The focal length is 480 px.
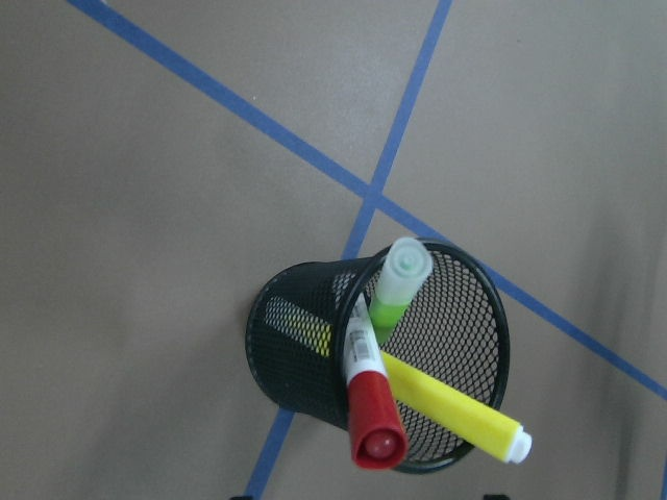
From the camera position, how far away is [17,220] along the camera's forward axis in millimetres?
204

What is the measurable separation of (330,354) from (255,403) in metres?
0.086

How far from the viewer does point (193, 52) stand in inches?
9.75

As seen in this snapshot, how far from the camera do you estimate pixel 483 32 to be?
0.360 meters

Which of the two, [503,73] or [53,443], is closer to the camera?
[53,443]

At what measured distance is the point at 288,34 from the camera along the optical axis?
0.908ft

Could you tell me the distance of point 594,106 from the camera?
1.404 feet

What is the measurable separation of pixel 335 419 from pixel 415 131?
0.651 feet

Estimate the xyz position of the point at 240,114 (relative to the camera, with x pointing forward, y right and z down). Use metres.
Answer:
(0.258, -0.050, -0.074)

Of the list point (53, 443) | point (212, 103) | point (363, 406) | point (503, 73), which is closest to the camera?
point (363, 406)

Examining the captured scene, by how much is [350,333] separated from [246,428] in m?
0.095

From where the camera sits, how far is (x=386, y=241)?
301 mm

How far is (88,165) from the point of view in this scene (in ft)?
0.718

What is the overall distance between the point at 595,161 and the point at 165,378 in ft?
1.277

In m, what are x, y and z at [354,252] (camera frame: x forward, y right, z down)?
(0.289, 0.013, 0.000)

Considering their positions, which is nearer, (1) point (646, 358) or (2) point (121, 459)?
(2) point (121, 459)

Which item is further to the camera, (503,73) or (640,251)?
(640,251)

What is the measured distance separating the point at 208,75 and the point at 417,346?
7.43 inches

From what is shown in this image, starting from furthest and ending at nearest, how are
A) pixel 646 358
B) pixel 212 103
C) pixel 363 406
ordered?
1. pixel 646 358
2. pixel 212 103
3. pixel 363 406

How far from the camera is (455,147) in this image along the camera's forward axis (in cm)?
33.7

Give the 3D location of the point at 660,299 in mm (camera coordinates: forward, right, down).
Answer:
(460, 312, 45)

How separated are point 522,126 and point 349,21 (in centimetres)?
16.3

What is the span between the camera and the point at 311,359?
0.200 meters
